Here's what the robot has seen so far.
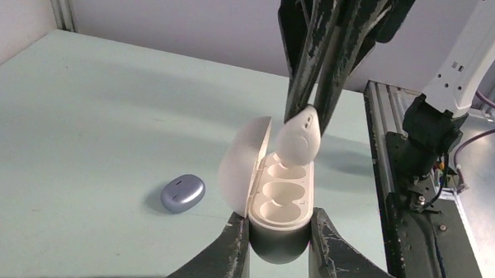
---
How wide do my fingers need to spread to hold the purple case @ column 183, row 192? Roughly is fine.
Approx. 6 centimeters

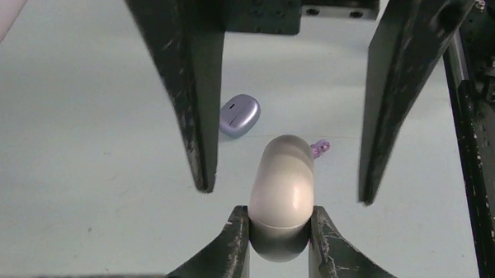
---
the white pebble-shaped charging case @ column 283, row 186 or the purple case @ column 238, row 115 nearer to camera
The white pebble-shaped charging case

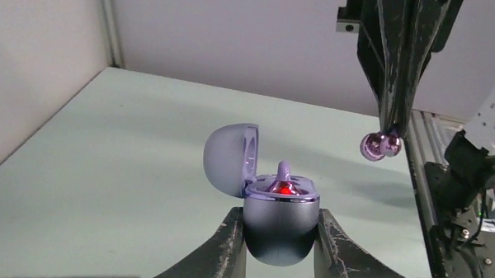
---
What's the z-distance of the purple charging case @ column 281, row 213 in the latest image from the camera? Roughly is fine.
Approx. 12 centimeters

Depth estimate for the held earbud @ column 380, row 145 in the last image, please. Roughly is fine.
Approx. 22 centimeters

